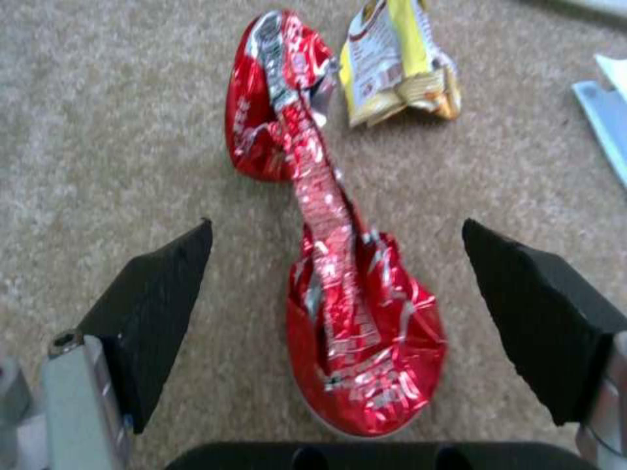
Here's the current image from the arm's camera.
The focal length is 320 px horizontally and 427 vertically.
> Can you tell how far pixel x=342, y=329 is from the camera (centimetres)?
Relative to the camera, pixel x=342, y=329 sits at a depth of 10.2 cm.
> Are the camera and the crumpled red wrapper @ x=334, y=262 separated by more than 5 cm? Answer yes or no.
yes
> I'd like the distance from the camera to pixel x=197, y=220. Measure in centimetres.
Seen from the camera, pixel x=197, y=220 lies at a depth of 15.0 cm.
